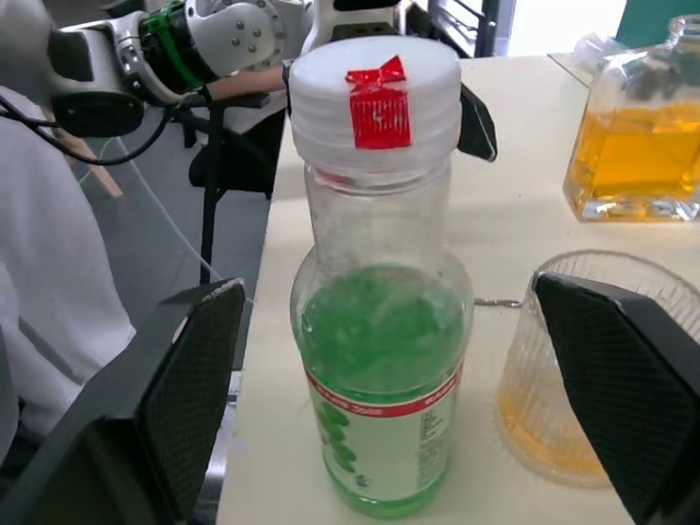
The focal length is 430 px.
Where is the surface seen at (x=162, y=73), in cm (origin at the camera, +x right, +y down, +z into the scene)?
(-13.5, -13.3, 30.4)

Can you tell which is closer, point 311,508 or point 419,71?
point 419,71

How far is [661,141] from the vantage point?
30.4 cm

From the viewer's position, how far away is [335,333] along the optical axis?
13.1cm

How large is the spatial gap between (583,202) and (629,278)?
0.593 ft

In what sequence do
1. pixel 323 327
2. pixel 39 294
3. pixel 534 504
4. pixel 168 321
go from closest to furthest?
pixel 168 321
pixel 323 327
pixel 534 504
pixel 39 294

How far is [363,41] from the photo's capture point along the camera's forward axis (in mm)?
100

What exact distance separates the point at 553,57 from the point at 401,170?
68.5cm

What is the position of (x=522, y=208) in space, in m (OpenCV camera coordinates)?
(0.147, -0.044, 0.368)

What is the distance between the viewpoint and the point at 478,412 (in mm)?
232

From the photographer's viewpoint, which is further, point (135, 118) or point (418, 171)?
point (135, 118)

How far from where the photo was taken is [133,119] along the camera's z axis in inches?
12.29

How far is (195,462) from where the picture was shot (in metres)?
0.072

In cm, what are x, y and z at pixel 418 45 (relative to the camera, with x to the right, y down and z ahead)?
(1.5, -4.8, 9.5)

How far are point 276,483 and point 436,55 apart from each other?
0.200 m

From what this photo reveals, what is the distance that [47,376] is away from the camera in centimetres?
74.9

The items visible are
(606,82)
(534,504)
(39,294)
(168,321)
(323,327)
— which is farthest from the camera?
(39,294)

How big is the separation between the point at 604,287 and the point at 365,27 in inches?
9.18

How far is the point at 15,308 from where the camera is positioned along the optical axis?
723mm

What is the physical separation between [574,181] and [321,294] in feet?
1.011

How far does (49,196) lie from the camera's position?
0.736 metres

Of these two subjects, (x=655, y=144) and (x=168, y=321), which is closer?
(x=168, y=321)

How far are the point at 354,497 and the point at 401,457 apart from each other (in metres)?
0.044
